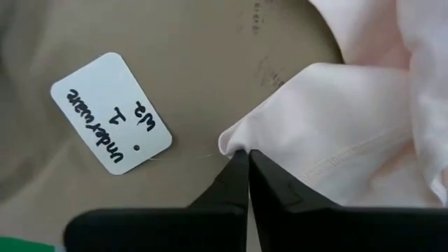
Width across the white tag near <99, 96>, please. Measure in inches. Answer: 1.4
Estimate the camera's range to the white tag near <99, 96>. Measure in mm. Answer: 106
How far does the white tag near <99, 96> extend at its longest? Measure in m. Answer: 0.052
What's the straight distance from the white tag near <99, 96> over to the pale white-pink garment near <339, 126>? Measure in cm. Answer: 12.1
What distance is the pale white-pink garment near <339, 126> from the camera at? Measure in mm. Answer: 119
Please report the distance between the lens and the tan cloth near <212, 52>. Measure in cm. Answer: 11.2
